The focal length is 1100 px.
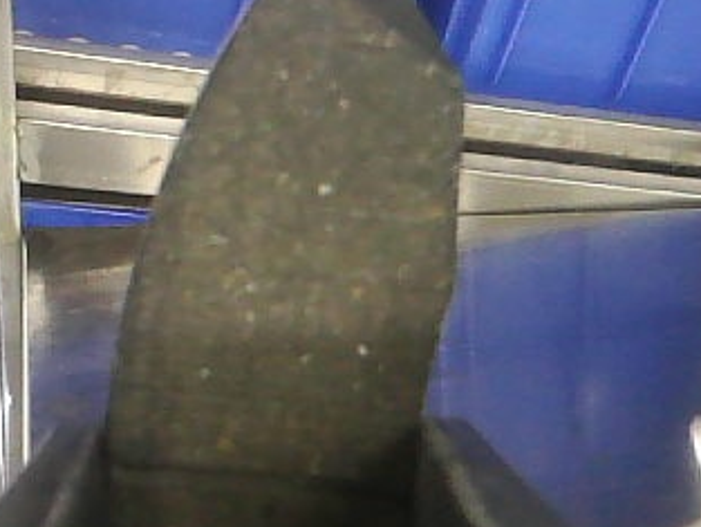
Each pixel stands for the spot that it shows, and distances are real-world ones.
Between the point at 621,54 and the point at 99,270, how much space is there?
41.7cm

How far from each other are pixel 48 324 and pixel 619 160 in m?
0.43

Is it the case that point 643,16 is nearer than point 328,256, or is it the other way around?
point 328,256

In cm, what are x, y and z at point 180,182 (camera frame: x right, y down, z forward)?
(-1.7, -0.8, 10.9)

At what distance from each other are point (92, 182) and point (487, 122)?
0.890ft

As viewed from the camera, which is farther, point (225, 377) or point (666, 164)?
point (666, 164)

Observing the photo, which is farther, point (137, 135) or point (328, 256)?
point (137, 135)

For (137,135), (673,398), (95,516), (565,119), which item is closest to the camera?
(95,516)

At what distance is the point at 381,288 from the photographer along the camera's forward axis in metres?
0.11

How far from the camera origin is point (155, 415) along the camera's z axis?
11.0cm

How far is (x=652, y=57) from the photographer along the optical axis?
2.675 ft

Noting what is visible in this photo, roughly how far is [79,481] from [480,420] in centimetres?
44.7

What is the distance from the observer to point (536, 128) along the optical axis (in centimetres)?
76.5

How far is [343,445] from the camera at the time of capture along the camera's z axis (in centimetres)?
11.3

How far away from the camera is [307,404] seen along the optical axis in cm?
11.2

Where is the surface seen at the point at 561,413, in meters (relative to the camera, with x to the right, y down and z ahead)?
(0.102, 0.073, 0.553)

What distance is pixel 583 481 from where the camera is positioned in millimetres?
512

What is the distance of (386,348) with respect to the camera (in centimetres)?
11.2

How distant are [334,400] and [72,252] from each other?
0.54 m

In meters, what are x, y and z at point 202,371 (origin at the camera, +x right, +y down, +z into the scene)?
(-0.015, 0.011, 0.109)

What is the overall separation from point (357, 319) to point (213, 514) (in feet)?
0.08

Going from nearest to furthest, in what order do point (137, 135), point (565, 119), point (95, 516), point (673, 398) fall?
point (95, 516) < point (673, 398) < point (137, 135) < point (565, 119)

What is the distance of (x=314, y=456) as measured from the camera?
11.3 cm
